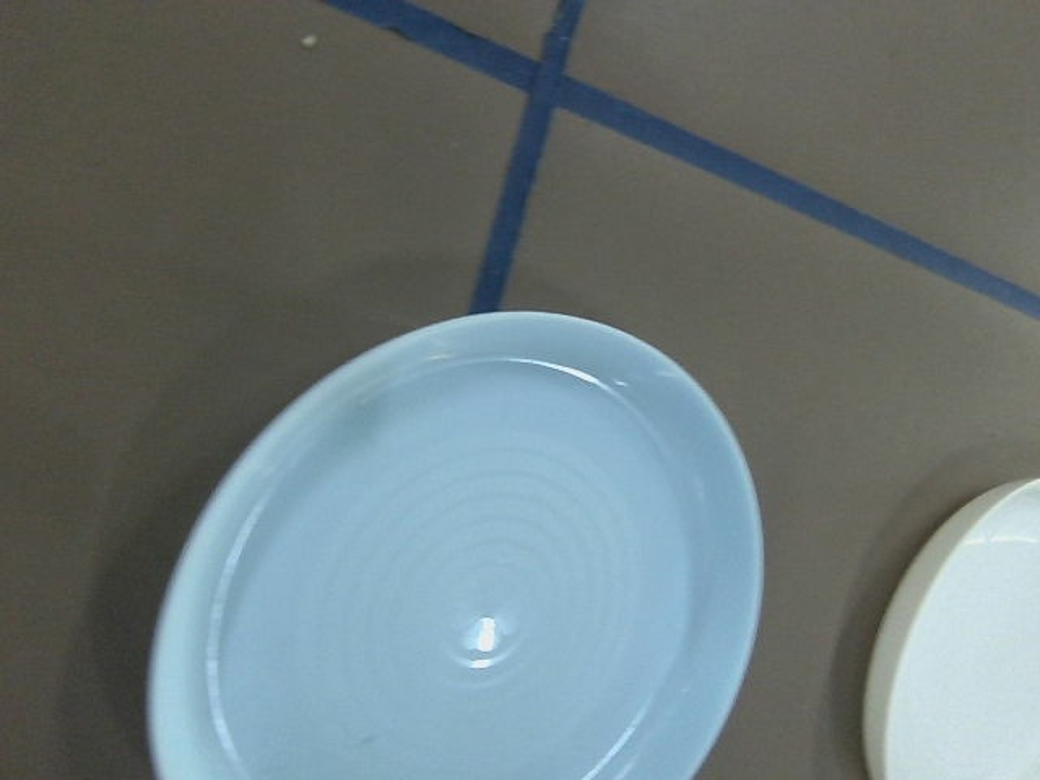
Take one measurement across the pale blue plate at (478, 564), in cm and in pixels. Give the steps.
Physical size ~ 17.5 cm
Opposite edges: (187, 546), (761, 546)
Size in pixels = 761 - 187 = 574 px
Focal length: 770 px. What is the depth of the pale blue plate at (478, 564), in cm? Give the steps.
Depth = focal length * physical size / size in pixels = 770 * 17.5 / 574 = 23.5 cm
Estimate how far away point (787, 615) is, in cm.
28.9
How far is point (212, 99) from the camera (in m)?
0.192
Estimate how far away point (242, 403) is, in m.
0.202
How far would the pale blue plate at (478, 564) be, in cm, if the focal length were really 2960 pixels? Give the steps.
Depth = focal length * physical size / size in pixels = 2960 * 17.5 / 574 = 90.2 cm
